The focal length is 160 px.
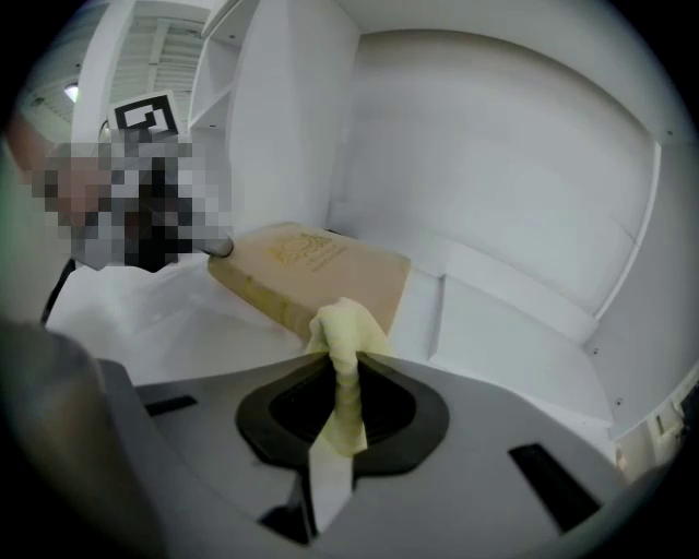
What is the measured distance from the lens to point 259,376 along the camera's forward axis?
0.219ft

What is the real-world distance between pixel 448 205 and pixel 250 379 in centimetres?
35.8

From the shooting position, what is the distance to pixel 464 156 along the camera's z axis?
0.715ft

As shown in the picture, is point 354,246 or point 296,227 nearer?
point 354,246

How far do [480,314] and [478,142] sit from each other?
291 mm

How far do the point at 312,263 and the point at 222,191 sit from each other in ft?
0.519

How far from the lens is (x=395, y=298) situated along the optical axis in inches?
6.03

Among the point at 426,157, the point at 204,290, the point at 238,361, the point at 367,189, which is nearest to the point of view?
the point at 238,361

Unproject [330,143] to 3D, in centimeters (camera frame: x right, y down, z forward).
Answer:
(-3.7, -26.4, 28.0)

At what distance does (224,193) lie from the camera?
6.78 inches

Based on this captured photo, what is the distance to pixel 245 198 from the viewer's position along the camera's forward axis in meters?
0.196

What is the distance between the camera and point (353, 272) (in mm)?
174

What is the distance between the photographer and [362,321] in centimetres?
10.7

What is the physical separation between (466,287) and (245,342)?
33.8cm

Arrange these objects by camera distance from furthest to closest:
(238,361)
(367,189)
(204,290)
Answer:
(367,189), (204,290), (238,361)

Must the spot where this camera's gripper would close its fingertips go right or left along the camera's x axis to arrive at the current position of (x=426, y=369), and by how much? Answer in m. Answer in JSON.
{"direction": "right", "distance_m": 0.047}

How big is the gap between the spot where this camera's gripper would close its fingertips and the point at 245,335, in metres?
0.092

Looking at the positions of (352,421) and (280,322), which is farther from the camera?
(280,322)

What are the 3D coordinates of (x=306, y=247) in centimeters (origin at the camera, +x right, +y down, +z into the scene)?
(-5.4, -3.5, 20.4)

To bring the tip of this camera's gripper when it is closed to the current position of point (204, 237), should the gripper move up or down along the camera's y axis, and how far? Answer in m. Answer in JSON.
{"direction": "up", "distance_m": 0.090}

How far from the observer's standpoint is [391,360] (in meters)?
0.090

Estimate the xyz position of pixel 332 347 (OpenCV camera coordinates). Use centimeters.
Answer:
(-1.0, 4.4, 9.4)

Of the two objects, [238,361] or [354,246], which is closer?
[238,361]

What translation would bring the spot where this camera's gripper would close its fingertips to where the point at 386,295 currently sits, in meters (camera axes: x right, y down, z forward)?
(0.042, -0.033, 0.046)

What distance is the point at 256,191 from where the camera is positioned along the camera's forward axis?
8.09 inches

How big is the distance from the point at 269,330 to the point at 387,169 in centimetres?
34.8

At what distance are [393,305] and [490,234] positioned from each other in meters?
0.262
